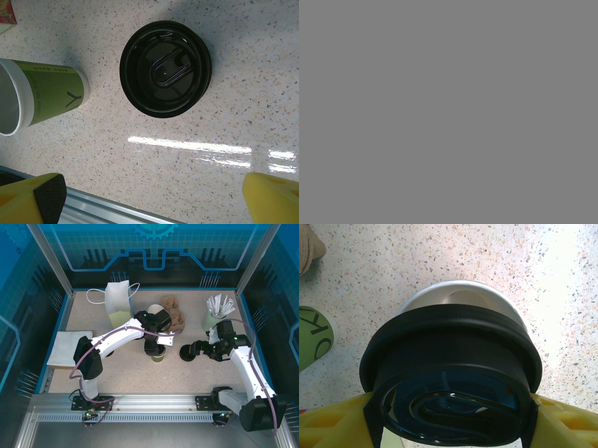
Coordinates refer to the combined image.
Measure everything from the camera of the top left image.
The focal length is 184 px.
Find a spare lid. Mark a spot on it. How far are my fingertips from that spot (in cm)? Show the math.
Where the fingertips would meet: pixel (152, 181), depth ≈ 9.3 cm
Spare lid: pixel (166, 67), depth ≈ 18.6 cm
Ahead = object depth - fingertip depth = 18.6 - 9.3 = 9.3 cm
Right of the fingertips ≈ 1.5 cm
Down from the fingertips ≈ -8.1 cm
Distance = √(ahead² + right² + down²) = √(9.3² + 1.5² + (-8.1)²) = 12.4 cm
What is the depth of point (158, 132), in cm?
24.2
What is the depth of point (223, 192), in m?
0.220
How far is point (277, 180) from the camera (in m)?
0.077
